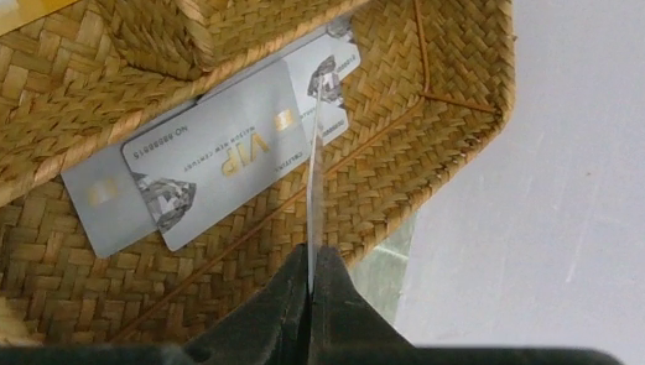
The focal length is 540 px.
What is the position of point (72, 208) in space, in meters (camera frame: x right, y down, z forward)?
(-0.092, 0.010, 0.199)

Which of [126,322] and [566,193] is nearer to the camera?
[126,322]

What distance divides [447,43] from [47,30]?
0.677ft

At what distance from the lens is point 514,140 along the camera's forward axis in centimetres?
32.2

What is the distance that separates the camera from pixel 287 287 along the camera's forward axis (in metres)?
0.11

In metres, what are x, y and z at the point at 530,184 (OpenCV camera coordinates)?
(0.124, 0.002, 0.316)

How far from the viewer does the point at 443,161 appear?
273 mm

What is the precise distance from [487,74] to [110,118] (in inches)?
8.27

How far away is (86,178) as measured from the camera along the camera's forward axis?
7.81 inches

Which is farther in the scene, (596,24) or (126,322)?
(596,24)

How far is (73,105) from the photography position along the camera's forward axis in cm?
17.0

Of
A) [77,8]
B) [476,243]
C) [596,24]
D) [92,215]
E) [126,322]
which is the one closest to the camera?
[77,8]

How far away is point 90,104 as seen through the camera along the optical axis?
6.55 inches

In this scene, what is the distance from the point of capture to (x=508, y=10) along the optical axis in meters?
0.26

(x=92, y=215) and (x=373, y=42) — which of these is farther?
(x=373, y=42)

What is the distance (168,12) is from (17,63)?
59 mm

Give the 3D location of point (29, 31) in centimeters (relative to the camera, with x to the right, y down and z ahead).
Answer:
(-9.4, -4.9, 17.5)

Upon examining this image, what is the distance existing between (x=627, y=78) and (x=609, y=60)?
0.01 meters

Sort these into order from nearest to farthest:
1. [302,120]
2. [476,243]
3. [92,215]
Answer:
[92,215], [302,120], [476,243]

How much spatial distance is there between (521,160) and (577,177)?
0.04m

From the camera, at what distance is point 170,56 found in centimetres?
17.0

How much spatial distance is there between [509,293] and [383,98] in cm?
14.3

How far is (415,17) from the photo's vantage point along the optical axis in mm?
307
